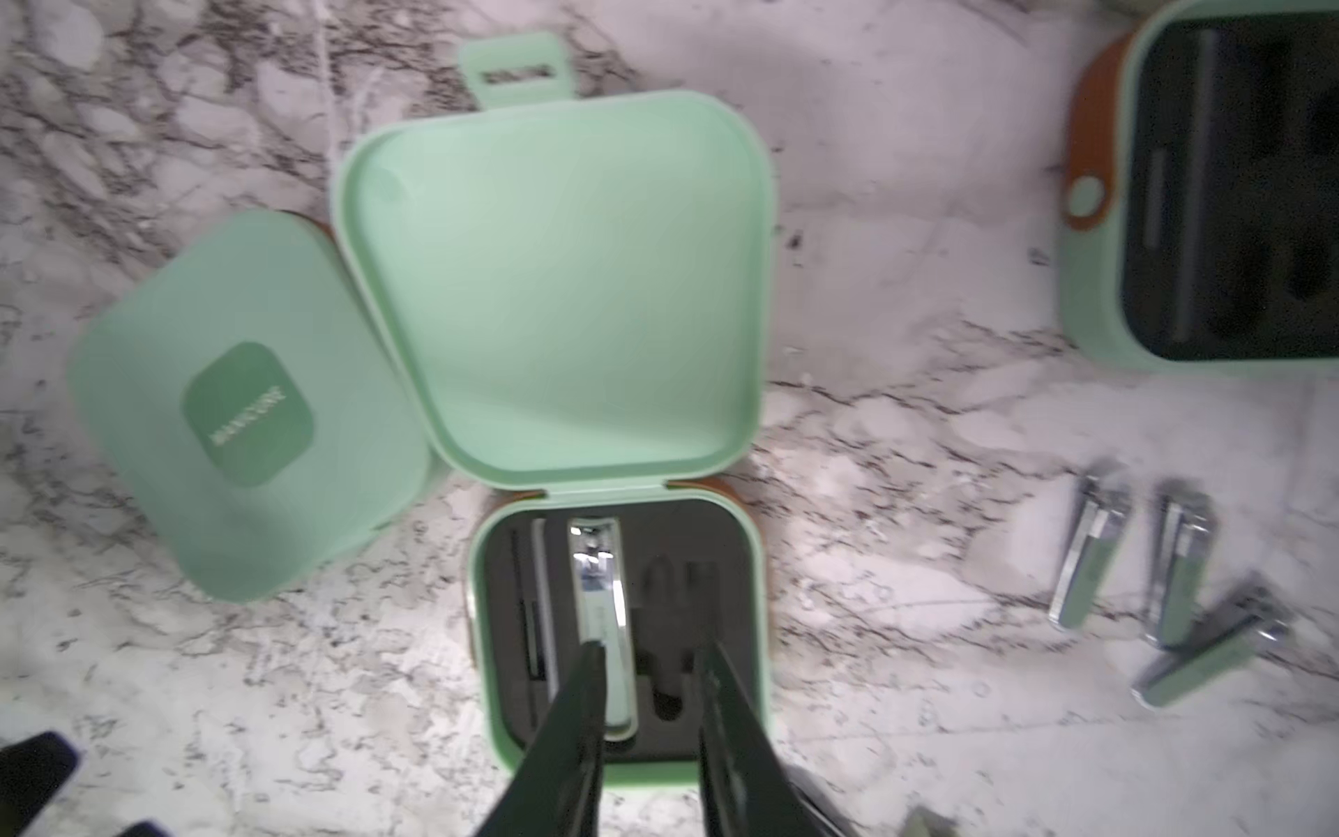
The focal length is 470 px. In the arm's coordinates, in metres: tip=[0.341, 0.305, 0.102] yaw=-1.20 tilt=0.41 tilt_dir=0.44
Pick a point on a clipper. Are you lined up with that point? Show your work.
Clipper: at (597, 579)
Where the gripper would land: (663, 545)
Error right in the picture ≈ -0.024 m
Error up in the picture ≈ -0.012 m
Picture right, in the arm's axes = (cos(yaw), sin(yaw)) = (cos(-1.20), sin(-1.20)) = (0.362, -0.932)
Picture up, in the arm's axes = (-sin(yaw), cos(yaw)) = (0.932, 0.362)
Move = error right × picture right + error up × picture up = -0.024 × (0.362, -0.932) + (-0.012) × (0.932, 0.362) = (-0.020, 0.018) m
Target = tip + move = (0.341, 0.305) + (-0.020, 0.018) = (0.321, 0.323) m
Distance to move = √((-0.020)² + 0.018²) = 0.027 m
Lined up (within 0.02 m)? 0.027 ≥ 0.02, so no
